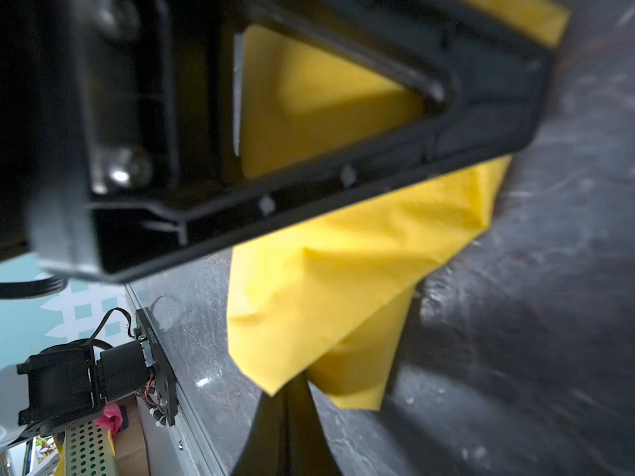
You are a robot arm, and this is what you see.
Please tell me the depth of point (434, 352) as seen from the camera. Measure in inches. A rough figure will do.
about 3 in

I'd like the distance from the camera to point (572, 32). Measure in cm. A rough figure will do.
about 5 cm

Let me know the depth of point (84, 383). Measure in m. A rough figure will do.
about 0.29 m

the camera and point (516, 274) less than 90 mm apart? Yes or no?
yes

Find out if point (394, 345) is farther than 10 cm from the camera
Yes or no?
no

